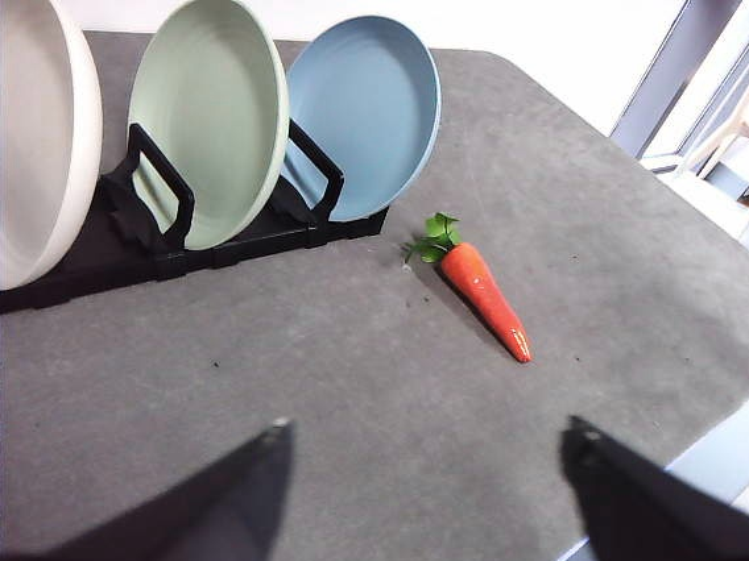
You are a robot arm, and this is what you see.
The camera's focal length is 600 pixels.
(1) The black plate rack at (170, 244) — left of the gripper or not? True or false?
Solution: true
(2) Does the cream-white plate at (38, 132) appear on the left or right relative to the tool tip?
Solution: left
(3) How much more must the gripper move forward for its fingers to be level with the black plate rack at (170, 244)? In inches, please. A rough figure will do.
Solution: 14 in
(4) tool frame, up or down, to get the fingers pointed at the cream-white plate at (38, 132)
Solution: up
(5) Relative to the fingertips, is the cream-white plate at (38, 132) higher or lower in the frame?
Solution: higher
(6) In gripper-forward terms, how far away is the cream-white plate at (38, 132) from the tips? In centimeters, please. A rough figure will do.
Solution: 32 cm
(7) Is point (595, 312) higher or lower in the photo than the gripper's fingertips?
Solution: higher
